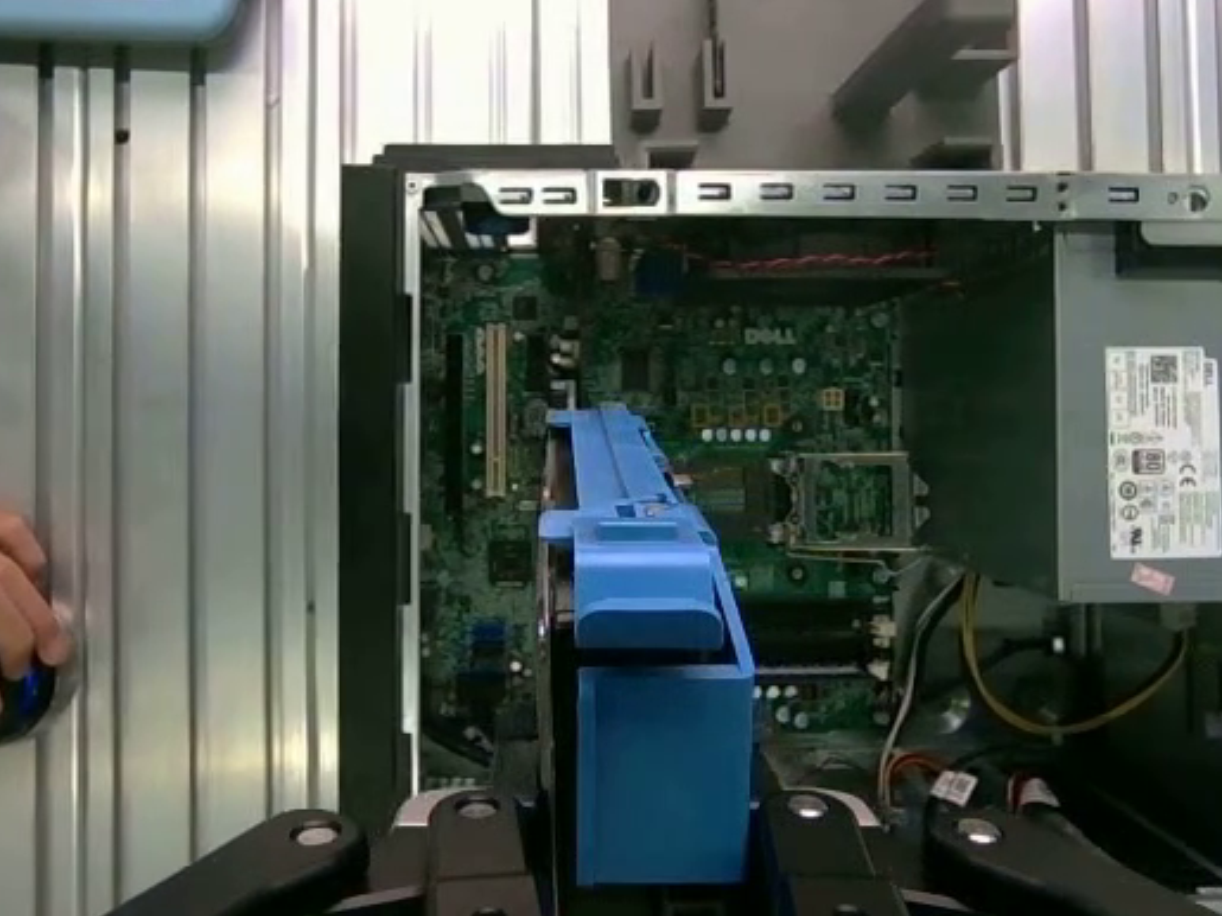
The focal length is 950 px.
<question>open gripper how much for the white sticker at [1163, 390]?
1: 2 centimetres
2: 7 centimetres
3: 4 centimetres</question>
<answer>3</answer>
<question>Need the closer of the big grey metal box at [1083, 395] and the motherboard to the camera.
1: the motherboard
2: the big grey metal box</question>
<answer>2</answer>
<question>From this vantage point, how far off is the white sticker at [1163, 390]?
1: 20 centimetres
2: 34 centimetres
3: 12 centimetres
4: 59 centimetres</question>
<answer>2</answer>
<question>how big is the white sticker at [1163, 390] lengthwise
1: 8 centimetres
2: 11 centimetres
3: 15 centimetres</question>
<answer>1</answer>
